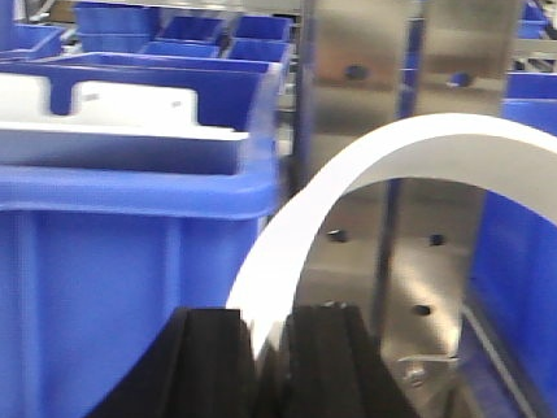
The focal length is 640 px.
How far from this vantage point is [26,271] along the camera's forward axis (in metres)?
0.293

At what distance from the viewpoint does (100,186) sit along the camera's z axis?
28.4cm

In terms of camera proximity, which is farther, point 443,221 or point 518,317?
point 518,317

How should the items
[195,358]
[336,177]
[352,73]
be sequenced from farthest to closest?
[352,73], [336,177], [195,358]

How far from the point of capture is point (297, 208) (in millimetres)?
148

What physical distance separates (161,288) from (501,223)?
1.221 feet

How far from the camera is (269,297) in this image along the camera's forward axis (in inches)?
4.83

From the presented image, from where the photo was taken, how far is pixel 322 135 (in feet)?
1.192

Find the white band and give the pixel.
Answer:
(462, 149)

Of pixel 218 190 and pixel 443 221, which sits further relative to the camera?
pixel 443 221

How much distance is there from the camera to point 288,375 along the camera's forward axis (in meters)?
0.093

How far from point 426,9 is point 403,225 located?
12.9 centimetres

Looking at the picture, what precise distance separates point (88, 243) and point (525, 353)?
36.2cm

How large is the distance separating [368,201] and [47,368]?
7.72 inches

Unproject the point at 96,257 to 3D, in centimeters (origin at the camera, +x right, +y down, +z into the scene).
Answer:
(-8.4, 2.2, 29.6)

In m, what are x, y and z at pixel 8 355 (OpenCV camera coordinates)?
(-0.131, 0.071, 0.313)

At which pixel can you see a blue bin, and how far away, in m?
[47, 274], 0.296 m

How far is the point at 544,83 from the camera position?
0.914 metres

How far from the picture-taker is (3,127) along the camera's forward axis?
29.0 centimetres
